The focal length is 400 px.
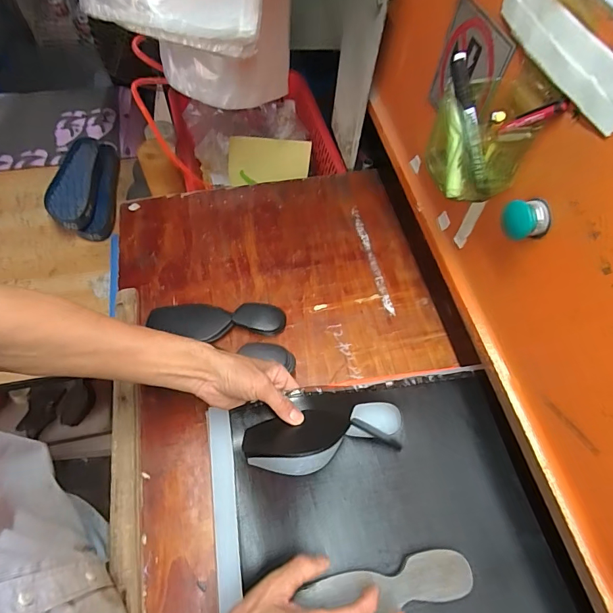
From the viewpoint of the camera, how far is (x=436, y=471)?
490mm

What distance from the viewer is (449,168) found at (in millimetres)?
402

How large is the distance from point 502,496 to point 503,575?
8.1cm

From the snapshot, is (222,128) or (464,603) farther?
(222,128)

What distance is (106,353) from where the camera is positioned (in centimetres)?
40.4

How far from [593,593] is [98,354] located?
1.747 feet

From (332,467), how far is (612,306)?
332mm

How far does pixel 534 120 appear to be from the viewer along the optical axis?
356mm

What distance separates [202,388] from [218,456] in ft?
0.383

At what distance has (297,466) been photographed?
0.476 meters

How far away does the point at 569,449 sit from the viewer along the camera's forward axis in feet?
1.315

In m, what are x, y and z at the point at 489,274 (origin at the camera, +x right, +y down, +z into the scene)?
(0.221, -0.039, 0.483)

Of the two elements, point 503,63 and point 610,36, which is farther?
point 503,63

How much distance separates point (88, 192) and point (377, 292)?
75.1cm

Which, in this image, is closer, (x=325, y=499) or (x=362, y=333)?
(x=325, y=499)

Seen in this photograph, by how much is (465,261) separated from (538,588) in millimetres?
379

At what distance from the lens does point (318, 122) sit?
3.354 feet

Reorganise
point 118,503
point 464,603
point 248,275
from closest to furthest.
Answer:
point 464,603 → point 118,503 → point 248,275

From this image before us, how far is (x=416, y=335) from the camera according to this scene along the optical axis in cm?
64.1

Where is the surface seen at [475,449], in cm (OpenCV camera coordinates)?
(21.3, 18.1, 50.6)

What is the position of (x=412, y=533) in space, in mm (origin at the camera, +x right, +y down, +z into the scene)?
(120, 257, 453)

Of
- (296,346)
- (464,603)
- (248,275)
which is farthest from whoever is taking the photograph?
(248,275)

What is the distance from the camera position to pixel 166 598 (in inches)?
17.79
